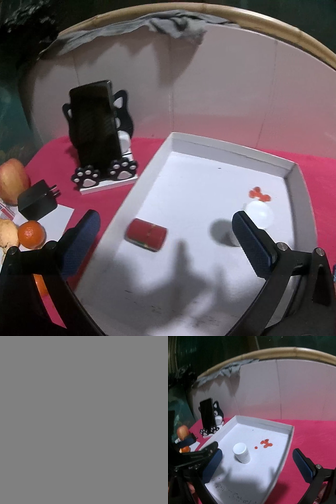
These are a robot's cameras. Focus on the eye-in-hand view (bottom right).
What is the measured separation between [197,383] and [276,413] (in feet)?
1.510

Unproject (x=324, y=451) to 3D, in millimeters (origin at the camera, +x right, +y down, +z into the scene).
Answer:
(223, 93, 171)

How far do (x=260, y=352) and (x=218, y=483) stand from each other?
467mm

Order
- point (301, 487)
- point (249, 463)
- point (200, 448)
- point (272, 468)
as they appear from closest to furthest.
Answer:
1. point (301, 487)
2. point (272, 468)
3. point (249, 463)
4. point (200, 448)

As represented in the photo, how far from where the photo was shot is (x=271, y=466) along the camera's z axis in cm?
19.3

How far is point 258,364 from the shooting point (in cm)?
25.8

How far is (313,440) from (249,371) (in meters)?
0.339

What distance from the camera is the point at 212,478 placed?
0.182m

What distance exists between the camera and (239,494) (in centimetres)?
14.1

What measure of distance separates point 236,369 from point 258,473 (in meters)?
0.350

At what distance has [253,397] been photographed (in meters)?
0.342

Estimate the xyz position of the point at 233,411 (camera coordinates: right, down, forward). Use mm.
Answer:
(-97, -43, 419)

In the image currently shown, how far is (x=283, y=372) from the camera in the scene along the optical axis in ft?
0.804

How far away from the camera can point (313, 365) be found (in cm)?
18.6

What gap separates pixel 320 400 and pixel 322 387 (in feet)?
0.189

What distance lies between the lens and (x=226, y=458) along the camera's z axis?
241 millimetres

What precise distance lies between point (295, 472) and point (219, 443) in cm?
27.7

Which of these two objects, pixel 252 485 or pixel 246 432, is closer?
pixel 252 485

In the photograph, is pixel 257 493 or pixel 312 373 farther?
pixel 312 373

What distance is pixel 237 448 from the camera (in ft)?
0.631

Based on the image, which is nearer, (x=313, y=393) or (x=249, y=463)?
(x=249, y=463)

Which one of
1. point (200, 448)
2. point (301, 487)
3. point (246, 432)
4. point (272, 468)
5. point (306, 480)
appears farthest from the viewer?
point (246, 432)

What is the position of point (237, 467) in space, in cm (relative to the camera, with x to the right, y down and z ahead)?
(-4.2, 13.4, 20.7)
